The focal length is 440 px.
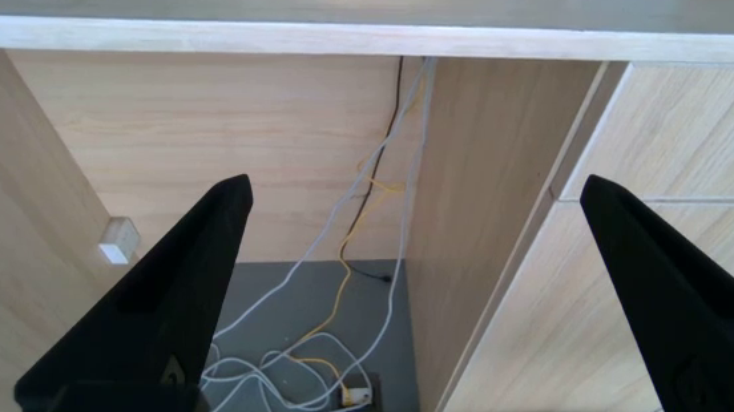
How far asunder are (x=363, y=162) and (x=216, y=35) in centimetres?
71.5

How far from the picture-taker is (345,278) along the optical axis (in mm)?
1180

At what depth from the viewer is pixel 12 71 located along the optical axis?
76.7 cm

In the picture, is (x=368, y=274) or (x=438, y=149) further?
(x=368, y=274)

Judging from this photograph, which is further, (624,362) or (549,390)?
(549,390)

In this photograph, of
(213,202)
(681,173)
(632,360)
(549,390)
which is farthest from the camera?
(549,390)

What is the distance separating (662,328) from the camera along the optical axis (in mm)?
90

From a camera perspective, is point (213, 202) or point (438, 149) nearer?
point (213, 202)

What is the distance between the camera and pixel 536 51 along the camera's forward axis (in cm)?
25.2

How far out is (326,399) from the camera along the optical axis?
100.6 centimetres

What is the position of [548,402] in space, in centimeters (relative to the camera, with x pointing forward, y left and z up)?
(74.0, -31.7, -34.4)

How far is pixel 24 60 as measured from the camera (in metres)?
0.773

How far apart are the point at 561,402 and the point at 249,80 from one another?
80.3 cm

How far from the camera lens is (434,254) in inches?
32.12

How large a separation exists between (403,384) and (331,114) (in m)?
0.647

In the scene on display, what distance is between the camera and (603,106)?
0.291 meters

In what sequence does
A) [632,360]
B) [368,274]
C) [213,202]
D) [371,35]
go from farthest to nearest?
[368,274] → [632,360] → [371,35] → [213,202]

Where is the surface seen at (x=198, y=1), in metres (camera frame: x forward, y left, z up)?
(0.243, 0.093, 0.113)

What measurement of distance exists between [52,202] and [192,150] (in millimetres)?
270

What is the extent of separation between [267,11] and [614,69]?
21.7 centimetres

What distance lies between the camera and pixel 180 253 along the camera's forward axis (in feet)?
0.322

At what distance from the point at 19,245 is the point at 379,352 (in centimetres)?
76.0

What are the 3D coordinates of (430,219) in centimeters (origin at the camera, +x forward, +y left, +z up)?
(84.0, -12.3, -3.0)
